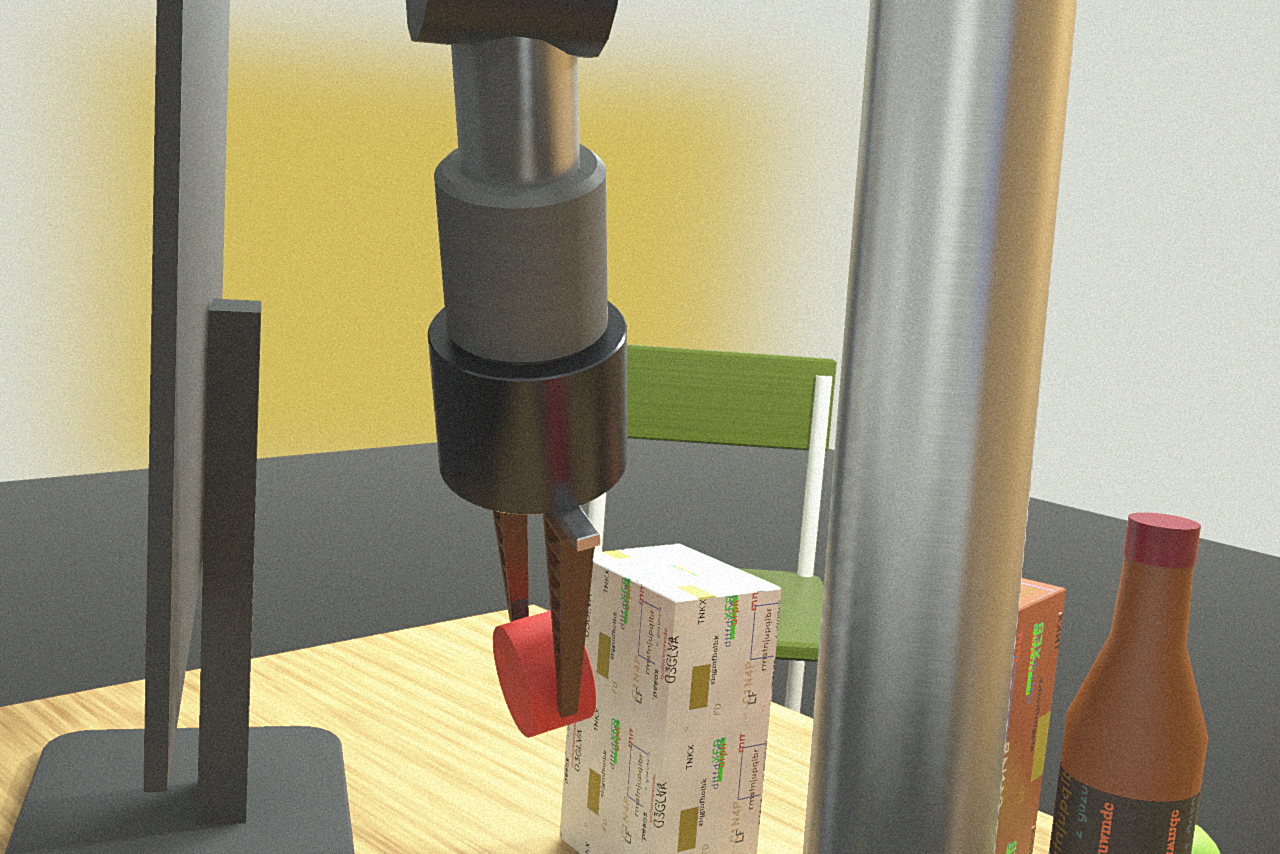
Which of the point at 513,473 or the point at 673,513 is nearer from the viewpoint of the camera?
the point at 513,473

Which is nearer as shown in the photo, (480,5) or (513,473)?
(480,5)

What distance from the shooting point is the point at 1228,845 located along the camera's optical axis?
279.3 cm

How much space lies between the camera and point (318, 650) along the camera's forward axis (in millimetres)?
1098

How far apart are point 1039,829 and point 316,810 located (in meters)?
0.415

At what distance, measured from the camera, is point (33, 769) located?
0.863 m

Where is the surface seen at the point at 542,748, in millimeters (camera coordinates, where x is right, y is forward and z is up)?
(-61, 948, -202)

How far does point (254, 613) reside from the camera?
3719mm

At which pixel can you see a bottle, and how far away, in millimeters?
(1138, 710), 644 millimeters

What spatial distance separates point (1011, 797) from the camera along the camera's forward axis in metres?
0.740

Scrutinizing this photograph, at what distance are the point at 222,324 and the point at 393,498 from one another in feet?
14.229

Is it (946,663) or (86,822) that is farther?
(86,822)

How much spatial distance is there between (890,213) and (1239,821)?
2934 mm

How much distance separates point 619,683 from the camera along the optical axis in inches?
30.27

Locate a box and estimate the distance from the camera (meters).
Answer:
(672, 707), 0.736 meters

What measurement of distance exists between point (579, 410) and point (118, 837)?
1.282 ft

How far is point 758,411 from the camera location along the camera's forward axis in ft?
8.675

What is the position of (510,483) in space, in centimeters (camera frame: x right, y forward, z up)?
(-4.8, 56.1, -2.1)

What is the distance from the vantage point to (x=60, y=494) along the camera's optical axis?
15.585 feet
